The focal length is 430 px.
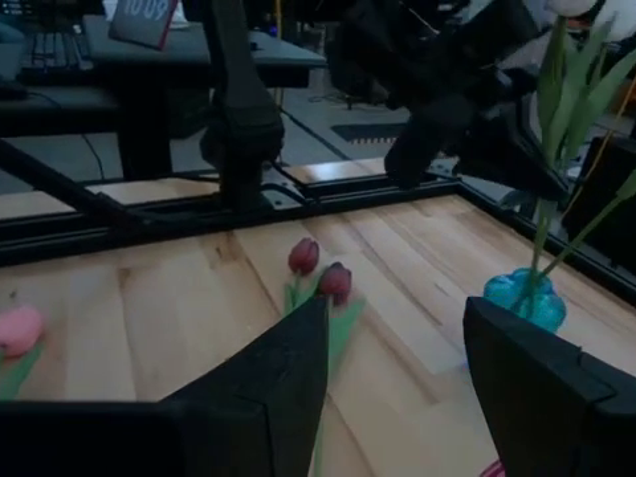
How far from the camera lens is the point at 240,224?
22.48 inches

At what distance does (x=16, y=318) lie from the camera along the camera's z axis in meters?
0.378

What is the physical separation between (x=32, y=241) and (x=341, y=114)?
158.07 inches

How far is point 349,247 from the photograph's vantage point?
1.809ft

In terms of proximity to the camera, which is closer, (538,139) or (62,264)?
(538,139)

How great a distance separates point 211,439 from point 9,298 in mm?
486

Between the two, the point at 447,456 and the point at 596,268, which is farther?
the point at 596,268

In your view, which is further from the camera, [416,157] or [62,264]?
[62,264]

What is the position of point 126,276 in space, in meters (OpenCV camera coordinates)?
(-0.201, 0.040, 0.476)

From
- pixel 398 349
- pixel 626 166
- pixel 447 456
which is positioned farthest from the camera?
pixel 626 166

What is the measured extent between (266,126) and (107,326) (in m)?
0.277

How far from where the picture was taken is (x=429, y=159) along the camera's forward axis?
26.8 cm

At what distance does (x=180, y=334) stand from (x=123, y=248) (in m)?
0.171

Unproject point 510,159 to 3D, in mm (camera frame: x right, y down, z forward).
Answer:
(135, -55, 290)

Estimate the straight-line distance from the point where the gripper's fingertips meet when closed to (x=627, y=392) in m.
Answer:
0.055

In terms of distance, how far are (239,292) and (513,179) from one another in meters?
0.292

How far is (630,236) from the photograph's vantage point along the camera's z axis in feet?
6.845

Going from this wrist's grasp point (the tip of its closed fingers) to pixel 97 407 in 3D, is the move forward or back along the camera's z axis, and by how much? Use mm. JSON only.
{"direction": "back", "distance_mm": 71}

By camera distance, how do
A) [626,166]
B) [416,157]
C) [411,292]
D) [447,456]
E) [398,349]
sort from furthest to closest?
[626,166], [411,292], [398,349], [447,456], [416,157]

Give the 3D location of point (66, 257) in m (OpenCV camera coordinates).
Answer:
(-0.273, 0.021, 0.498)

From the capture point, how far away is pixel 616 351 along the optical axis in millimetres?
407

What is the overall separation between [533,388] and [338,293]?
1.238 ft

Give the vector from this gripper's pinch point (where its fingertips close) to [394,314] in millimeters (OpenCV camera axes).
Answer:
(59, 60, 335)

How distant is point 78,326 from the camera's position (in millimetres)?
407

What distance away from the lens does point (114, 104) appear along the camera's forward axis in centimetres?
80.7

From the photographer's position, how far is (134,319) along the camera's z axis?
418 mm

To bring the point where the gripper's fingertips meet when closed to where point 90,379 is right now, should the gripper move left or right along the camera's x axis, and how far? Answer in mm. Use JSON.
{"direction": "left", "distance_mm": 200}
